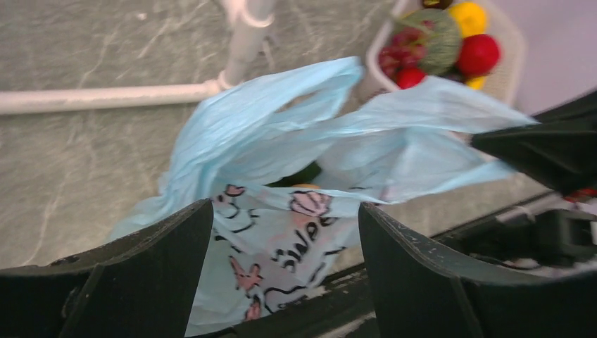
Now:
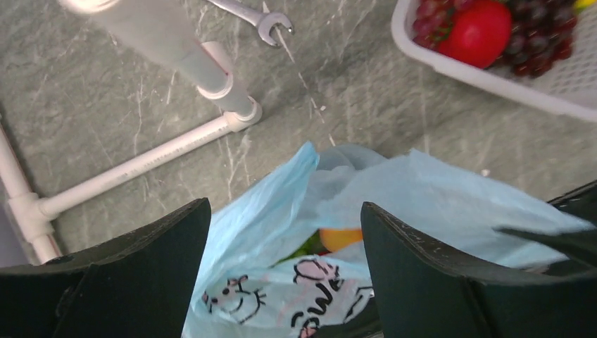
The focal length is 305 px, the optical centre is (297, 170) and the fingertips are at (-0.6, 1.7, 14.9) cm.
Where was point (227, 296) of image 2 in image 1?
[222, 203]
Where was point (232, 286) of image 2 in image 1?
[228, 195]
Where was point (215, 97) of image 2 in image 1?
[255, 24]
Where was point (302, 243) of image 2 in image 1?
[301, 168]
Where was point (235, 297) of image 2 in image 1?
[230, 207]
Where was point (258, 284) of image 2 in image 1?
[252, 203]
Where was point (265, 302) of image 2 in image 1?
[258, 222]
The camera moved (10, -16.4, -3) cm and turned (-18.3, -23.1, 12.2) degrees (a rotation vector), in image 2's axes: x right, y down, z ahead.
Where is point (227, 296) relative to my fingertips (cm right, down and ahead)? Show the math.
Same point in image 1: (222, 203)
Lens distortion: small
With the camera's turn undone = (222, 203) rotated by (18.3, 23.1, -12.2) degrees = (345, 106)
Disparity in y = 106 − 296 = -190 px
Pixels from centre = 106 − 170 = -64 px
Depth = (focal length × move down − pixels from centre × move ahead) ÷ disparity = (305 × (-16.4) − (-64) × (-3)) ÷ (-190) = (-5002 − 192) ÷ (-190) = -5194 ÷ (-190) = 27.3 cm
Right of the camera ≈ -6.4 cm
Down from the camera ≈ 11.4 cm
Offset = (right, down, depth) − fingertips = (-6.4, 11.4, 27.3) − (-0.6, 1.7, 14.9) = (-5.8, 9.7, 12.4) cm
If I closed now, would that point be between the fingertips? no
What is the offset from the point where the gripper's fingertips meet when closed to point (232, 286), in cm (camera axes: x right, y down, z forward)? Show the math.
Same point in image 1: (228, 195)
Lens distortion: small
With the camera's turn undone = (228, 195) rotated by (18.3, 23.1, -12.2) degrees = (349, 97)
Disparity in y = 97 − 286 = -189 px
Pixels from centre = 97 − 170 = -73 px
Depth = (focal length × move down − pixels from centre × move ahead) ÷ disparity = (305 × (-16.4) − (-73) × (-3)) ÷ (-189) = (-5002 − 219) ÷ (-189) = -5221 ÷ (-189) = 27.6 cm
Right of the camera = (x − centre x) × depth ÷ focal length = (232 − 297) × 27.6 ÷ 305 = -5.9 cm
Down from the camera = (y − centre y) × depth ÷ focal length = (286 − 170) × 27.6 ÷ 305 = 10.5 cm
Offset = (right, down, depth) − fingertips = (-5.9, 10.5, 27.6) − (-0.6, 1.7, 14.9) = (-5.3, 8.8, 12.7) cm
If I closed now, would that point be between the fingertips? no
